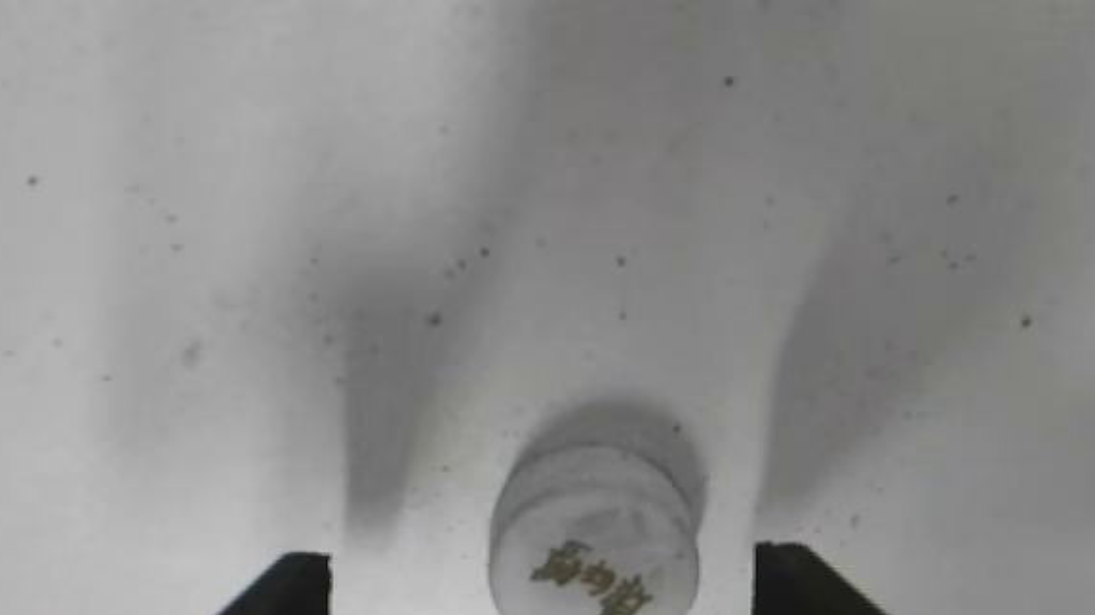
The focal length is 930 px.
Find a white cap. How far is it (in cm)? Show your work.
Location: (595, 553)
Edge pixels: (492, 555), (697, 555)
Size in the image = 697 - 492 = 205 px
True size ≈ 2.8 cm
Distance = focal length * true size / size in the image = 930 * 2.8 / 205 = 12.7 cm
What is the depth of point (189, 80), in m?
0.11
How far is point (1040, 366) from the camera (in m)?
0.13
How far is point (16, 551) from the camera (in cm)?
14.1
